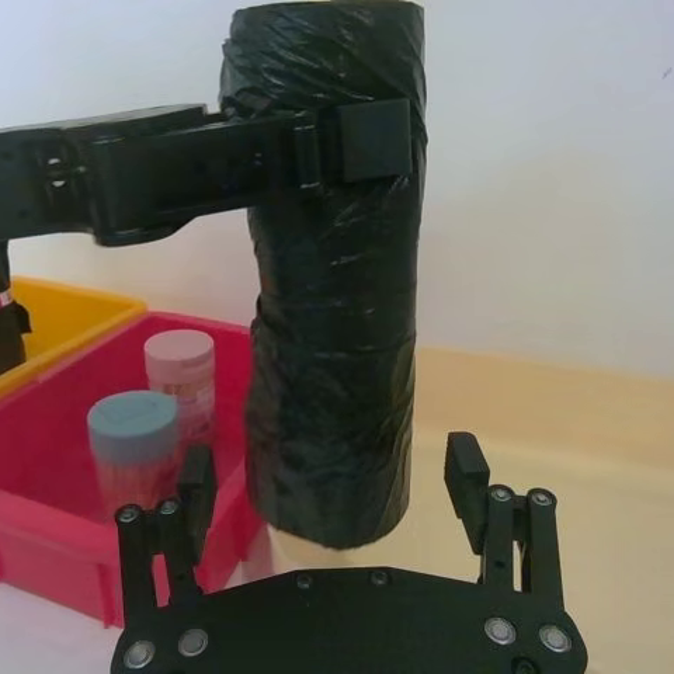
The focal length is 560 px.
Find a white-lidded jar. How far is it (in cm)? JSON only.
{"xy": [179, 357], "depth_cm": 38.2}
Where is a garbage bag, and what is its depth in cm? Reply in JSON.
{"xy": [332, 389], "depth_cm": 17.1}
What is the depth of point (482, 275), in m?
0.449
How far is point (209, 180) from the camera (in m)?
0.124
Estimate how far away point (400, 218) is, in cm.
15.5
